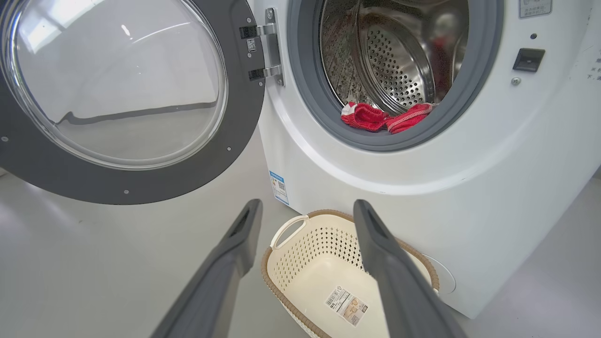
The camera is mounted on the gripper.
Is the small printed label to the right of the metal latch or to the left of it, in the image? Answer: right
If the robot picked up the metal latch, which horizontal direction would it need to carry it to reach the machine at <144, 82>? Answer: left
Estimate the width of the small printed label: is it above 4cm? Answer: Yes.
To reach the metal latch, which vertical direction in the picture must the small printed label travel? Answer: up
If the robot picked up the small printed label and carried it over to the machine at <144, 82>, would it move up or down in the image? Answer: up
